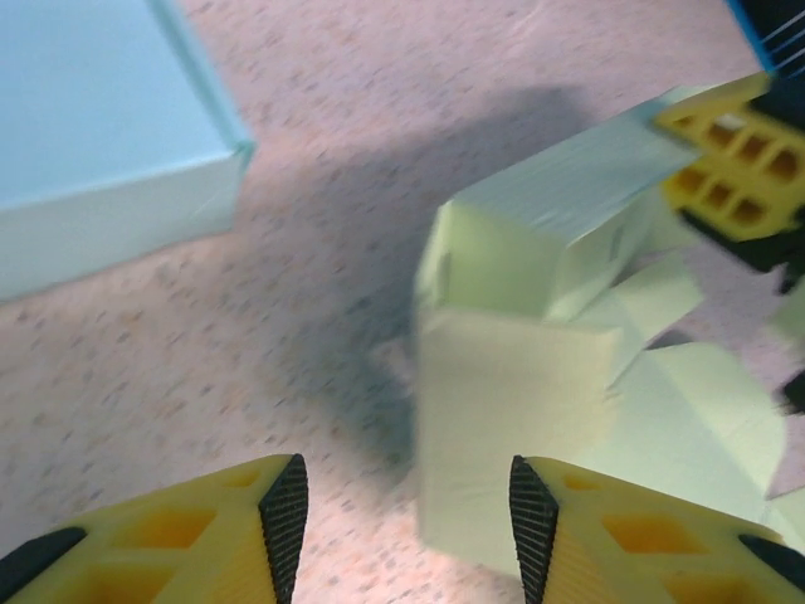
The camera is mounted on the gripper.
Based on this photo, does the green box seen at (528, 378) appear left of the end effector? Answer yes or no.
Answer:
No.
Horizontal position check: is the blue box seen at (101, 127) right or left of the green box seen at (528, 378) in the image?
Answer:
left
Tell me whether the green box seen at (528, 378) needs to go down or up in the image to reach the blue box seen at (101, 127).
Answer:
up
If the gripper moves 3 centimeters straight forward, do its fingertips overshoot the position level with the blue box seen at (101, 127)? Answer yes or no.
Answer:
No.
